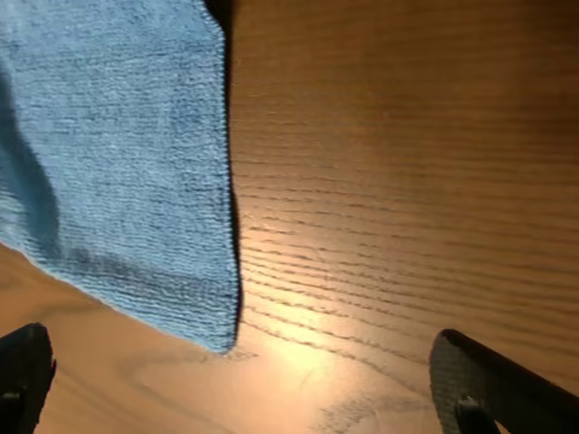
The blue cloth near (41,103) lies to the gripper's left.
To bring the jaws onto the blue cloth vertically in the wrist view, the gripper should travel 0.036 meters up.
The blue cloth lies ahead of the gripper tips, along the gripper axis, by 0.165 meters.
